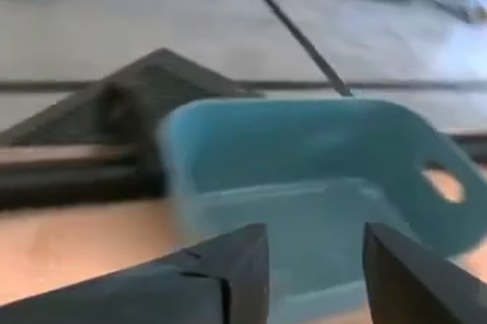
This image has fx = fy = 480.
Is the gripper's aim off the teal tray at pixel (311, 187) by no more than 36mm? No.
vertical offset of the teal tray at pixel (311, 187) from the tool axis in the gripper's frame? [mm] 58mm down.
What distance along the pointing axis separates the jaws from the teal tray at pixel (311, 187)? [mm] 172mm.
